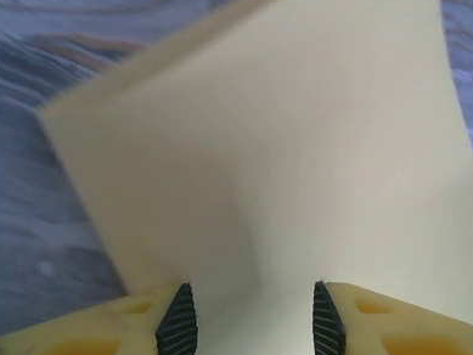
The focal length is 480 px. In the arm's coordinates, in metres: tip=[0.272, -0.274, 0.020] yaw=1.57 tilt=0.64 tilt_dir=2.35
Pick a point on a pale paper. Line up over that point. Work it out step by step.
Pale paper: at (280, 150)
Spot straight below the gripper: (234, 297)
Gap right in the picture ≈ 0.011 m
Gap up in the picture ≈ 0.031 m
Picture right, in the arm's axes = (cos(yaw), sin(yaw)) = (cos(1.57), sin(1.57)) = (0.001, 1.000)
Picture up, in the arm's axes = (-sin(yaw), cos(yaw)) = (-1.000, 0.001)
Move = gap right × picture right + gap up × picture up = 0.011 × (0.001, 1.000) + 0.031 × (-1.000, 0.001) = (-0.031, 0.011) m
New position = tip + move = (0.272, -0.274) + (-0.031, 0.011) = (0.241, -0.263) m
Distance to move = √((-0.031)² + 0.011²) = 0.033 m
Lined up before moving (within 0.02 m)? 0.033 ≥ 0.02, so no
